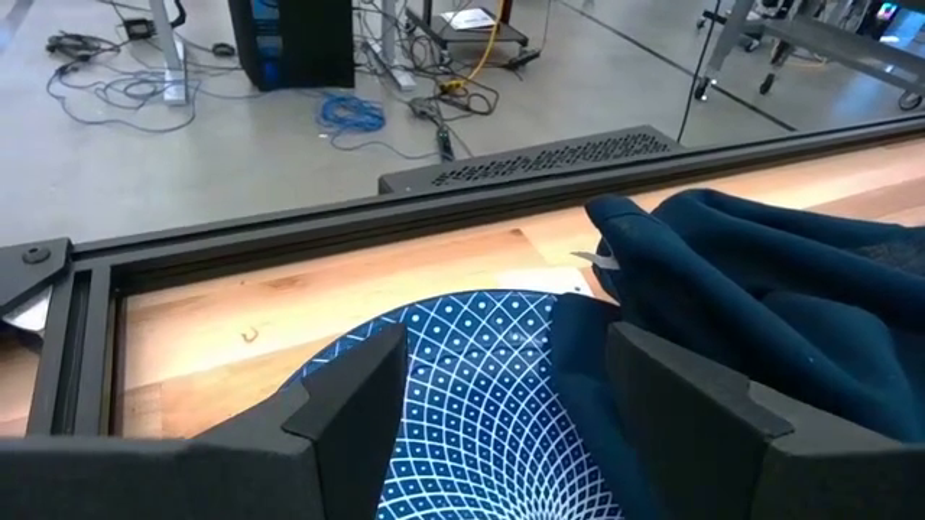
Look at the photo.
Query: Does the right side of the frame lie nearer to the black frame rail at <289, 230> than the left side does?
Result: no
Query: With columns numbered from the right edge, is the column shift that would bring the black frame rail at <289, 230> to the centre negative or positive?
Result: negative
